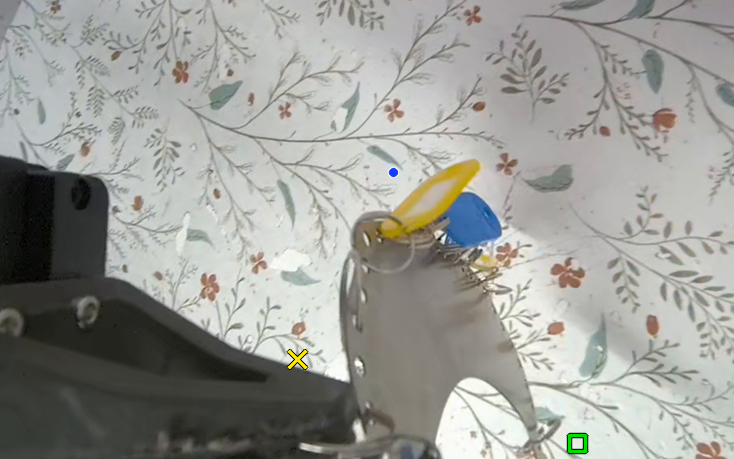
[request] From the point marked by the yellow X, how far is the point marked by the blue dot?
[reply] 13.3 centimetres
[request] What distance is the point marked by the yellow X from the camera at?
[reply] 38.0 centimetres
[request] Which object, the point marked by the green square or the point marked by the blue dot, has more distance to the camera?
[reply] the point marked by the blue dot
